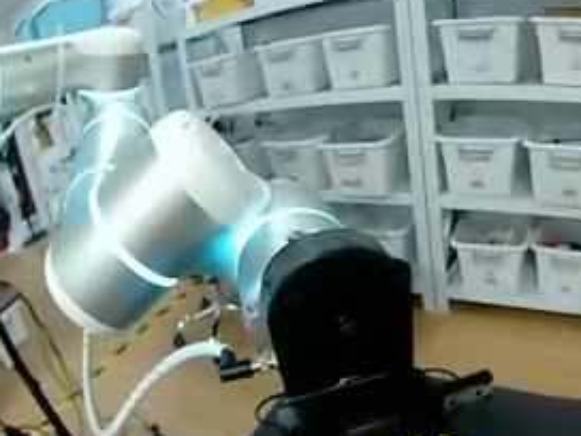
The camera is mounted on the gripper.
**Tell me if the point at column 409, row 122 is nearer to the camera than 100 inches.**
Yes.

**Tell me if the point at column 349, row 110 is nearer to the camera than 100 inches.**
Yes.

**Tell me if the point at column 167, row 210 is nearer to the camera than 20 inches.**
Yes.

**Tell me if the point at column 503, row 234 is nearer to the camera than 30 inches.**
No.

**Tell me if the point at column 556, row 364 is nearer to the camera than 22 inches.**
No.

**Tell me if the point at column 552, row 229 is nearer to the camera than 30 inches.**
No.

